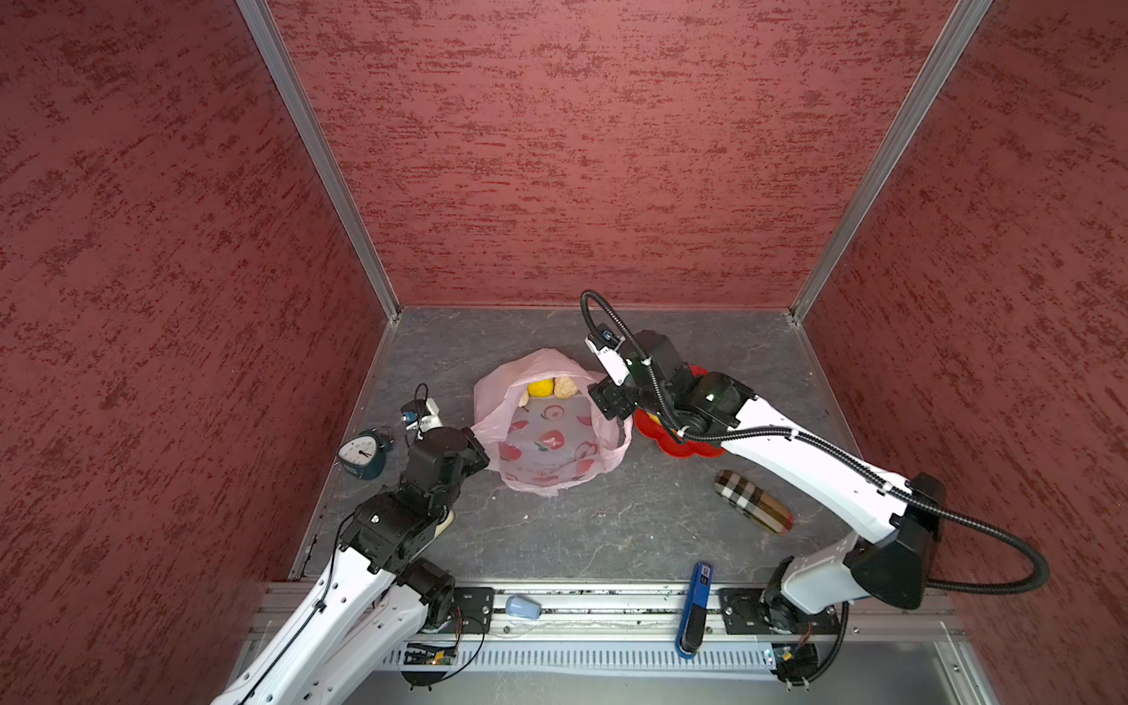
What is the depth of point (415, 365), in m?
1.110
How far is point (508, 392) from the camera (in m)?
0.828
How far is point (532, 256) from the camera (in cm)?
112.5
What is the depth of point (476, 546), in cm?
82.5
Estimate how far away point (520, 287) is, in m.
1.208
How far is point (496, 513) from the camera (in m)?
0.869
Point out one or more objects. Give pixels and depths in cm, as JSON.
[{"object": "plaid glasses case", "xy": [768, 511], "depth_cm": 84.2}, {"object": "blue black handheld device", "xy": [703, 572], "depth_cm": 76.7}, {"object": "green alarm clock", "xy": [363, 453], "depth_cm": 89.9}]
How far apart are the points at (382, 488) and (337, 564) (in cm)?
10.4
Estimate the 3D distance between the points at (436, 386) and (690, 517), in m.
0.669
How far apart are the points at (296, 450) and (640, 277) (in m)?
0.905
